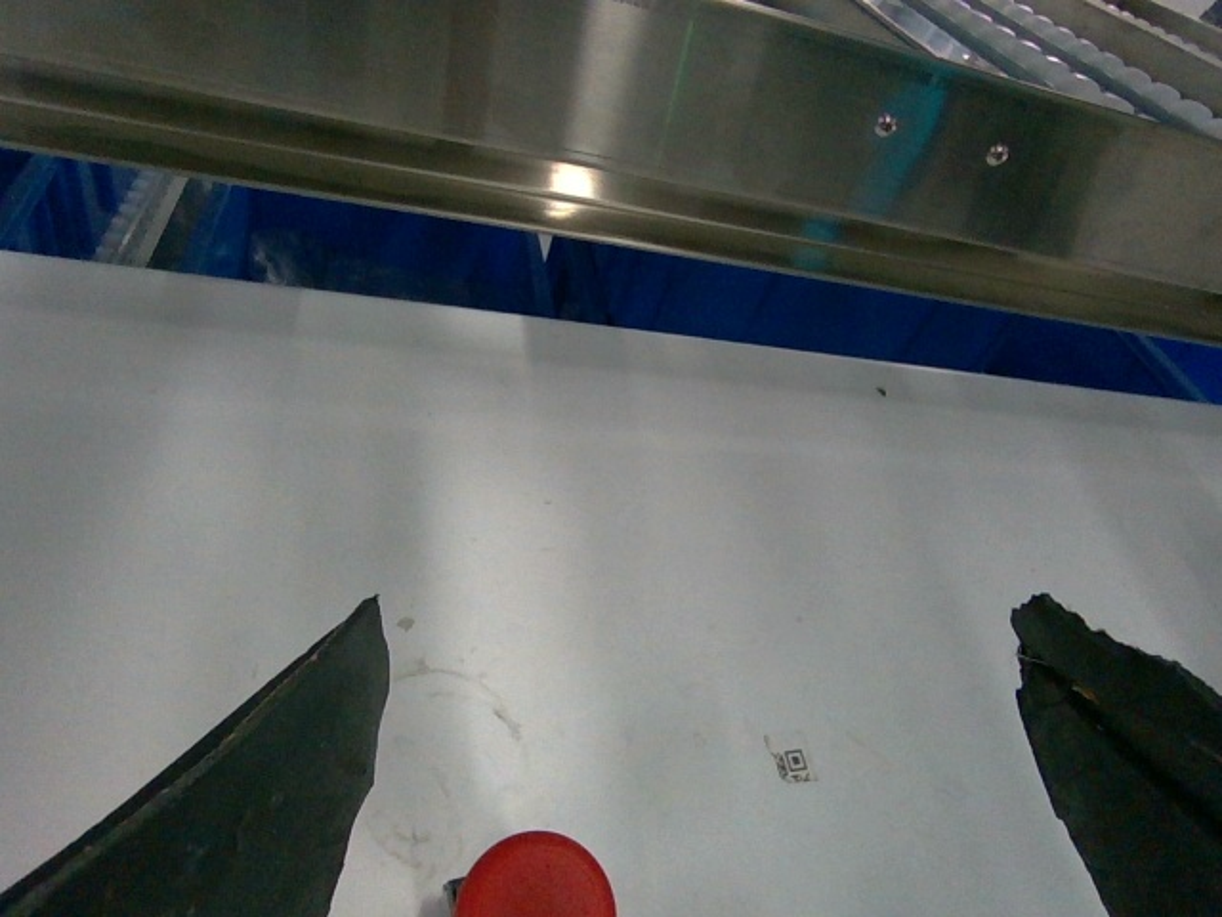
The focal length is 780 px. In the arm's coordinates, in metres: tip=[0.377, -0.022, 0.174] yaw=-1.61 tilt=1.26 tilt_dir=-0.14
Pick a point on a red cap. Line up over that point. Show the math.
Red cap: at (537, 874)
Spot straight below the gripper: (531, 868)
Error right in the picture ≈ 0.001 m
Error up in the picture ≈ -0.001 m
Picture right, in the arm's axes = (cos(yaw), sin(yaw)) = (cos(-1.61), sin(-1.61)) = (-0.039, -0.999)
Picture up, in the arm's axes = (-sin(yaw), cos(yaw)) = (0.999, -0.039)
Move = error right × picture right + error up × picture up = 0.001 × (-0.039, -0.999) + (-0.001) × (0.999, -0.039) = (-0.001, -0.001) m
Target = tip + move = (0.377, -0.022) + (-0.001, -0.001) = (0.376, -0.023) m
Length of the move = √((-0.001)² + (-0.001)²) = 0.001 m
Lined up before moving (within 0.02 m)? 0.001 < 0.02, so yes
